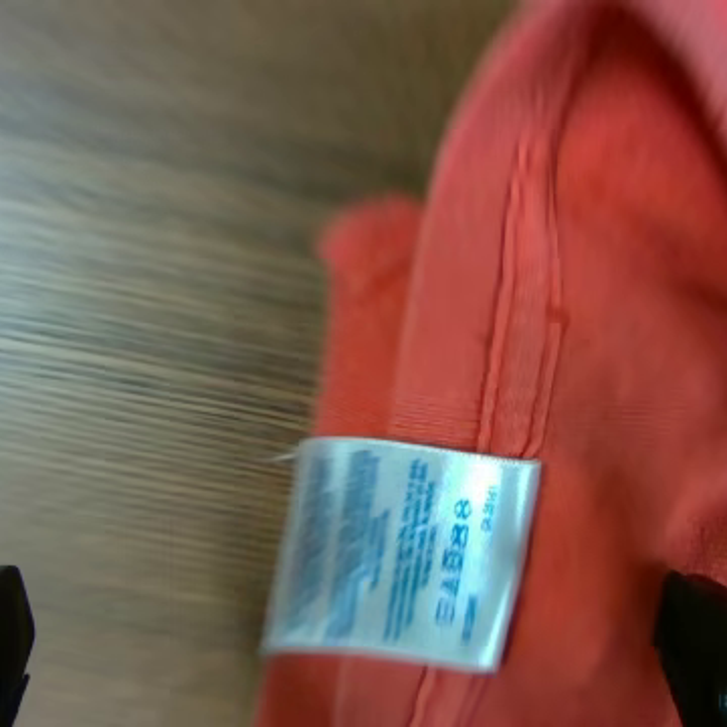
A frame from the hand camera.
Under 0.06 m from my fingertips to the red garment at column 675, row 305? Format: JSON
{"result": false}

